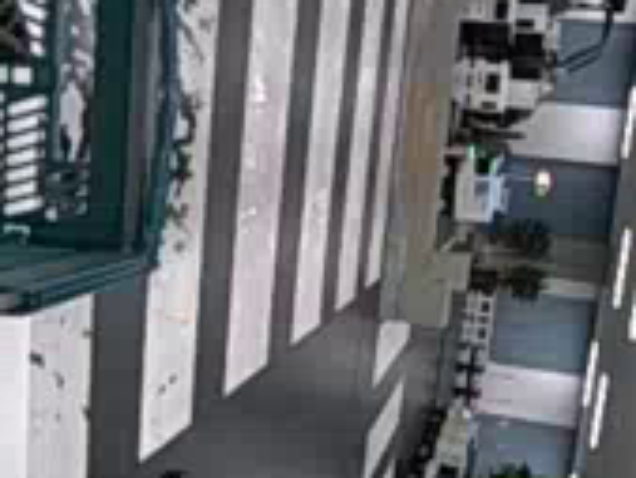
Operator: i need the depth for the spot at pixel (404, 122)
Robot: approximately 6593 millimetres
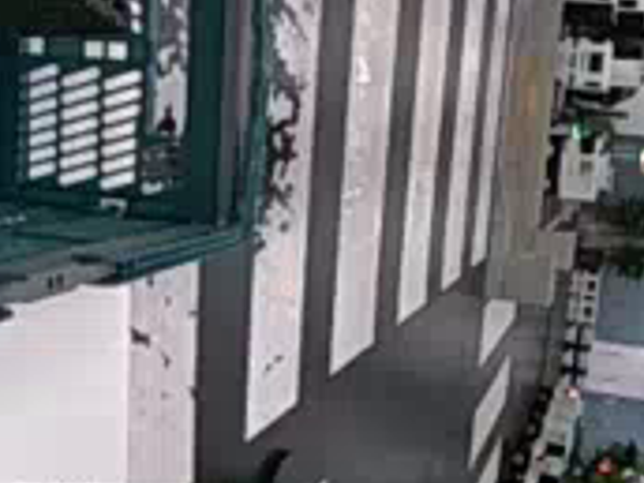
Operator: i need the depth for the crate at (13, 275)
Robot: approximately 313 millimetres
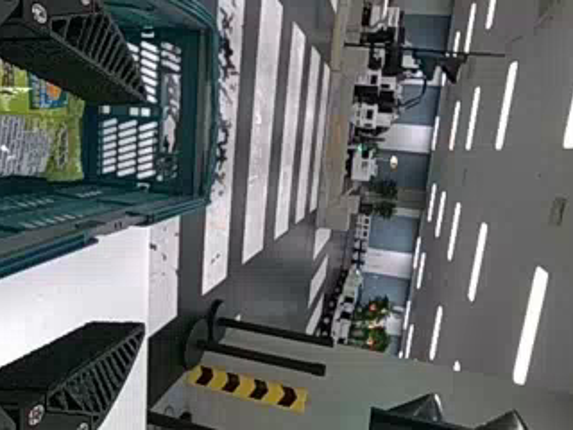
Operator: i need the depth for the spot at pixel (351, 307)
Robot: approximately 10087 millimetres
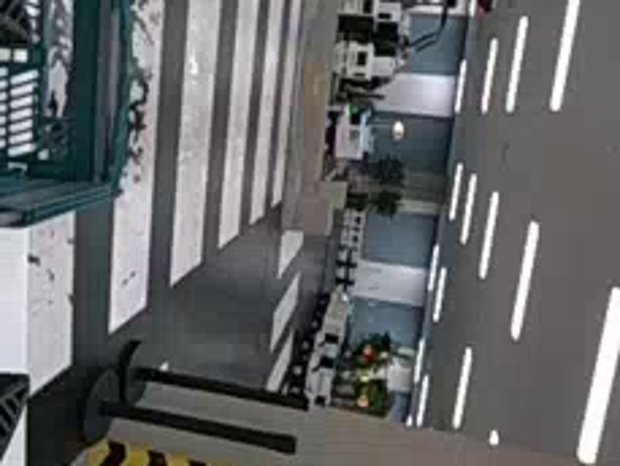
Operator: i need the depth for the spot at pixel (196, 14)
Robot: approximately 3045 millimetres
